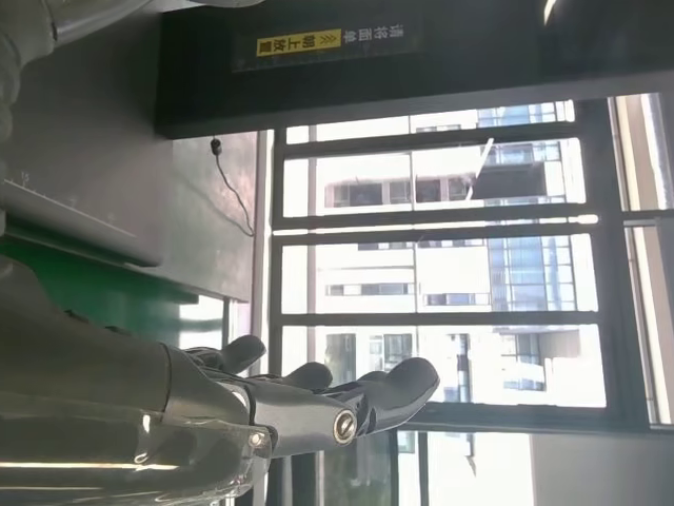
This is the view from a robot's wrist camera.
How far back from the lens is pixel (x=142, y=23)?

Somewhere near 46.4 centimeters.

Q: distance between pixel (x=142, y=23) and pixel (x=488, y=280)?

260.4 centimeters

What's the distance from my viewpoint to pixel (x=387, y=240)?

Somewhere near 300.2 centimeters.

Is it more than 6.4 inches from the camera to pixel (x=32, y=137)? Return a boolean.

True

